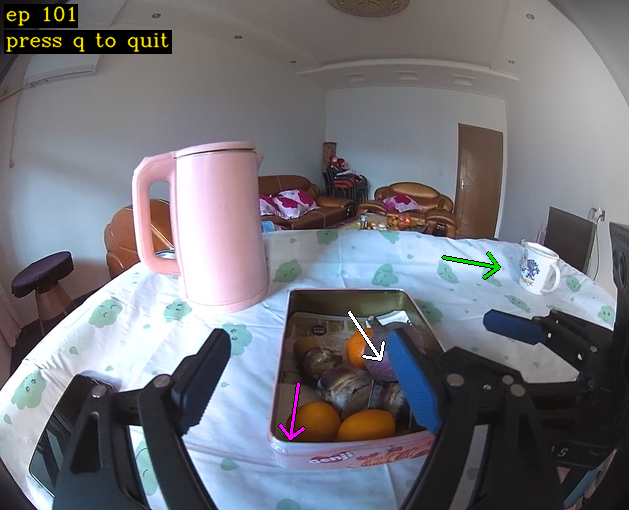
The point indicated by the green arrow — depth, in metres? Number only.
0.433

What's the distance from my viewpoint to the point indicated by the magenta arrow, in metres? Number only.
0.139

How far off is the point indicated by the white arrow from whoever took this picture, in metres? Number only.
0.169

